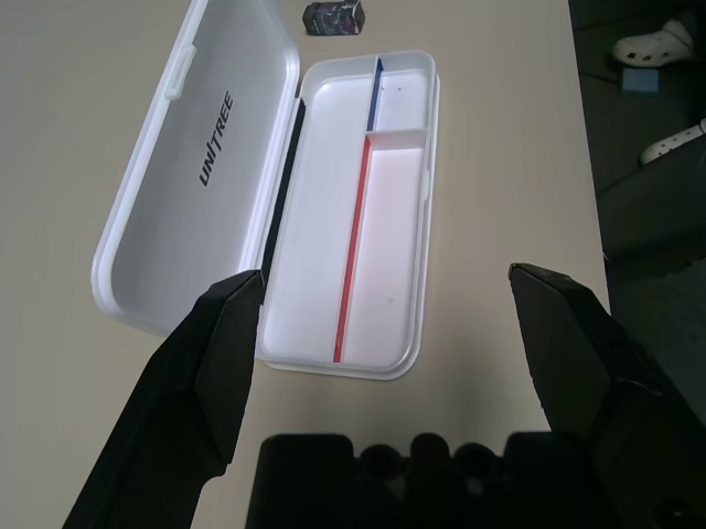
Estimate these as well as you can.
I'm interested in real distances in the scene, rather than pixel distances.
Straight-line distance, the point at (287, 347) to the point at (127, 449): 155 mm.
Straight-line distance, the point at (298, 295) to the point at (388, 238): 57 mm.
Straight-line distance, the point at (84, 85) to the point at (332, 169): 240 mm.
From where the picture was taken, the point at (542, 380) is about 102 mm away.
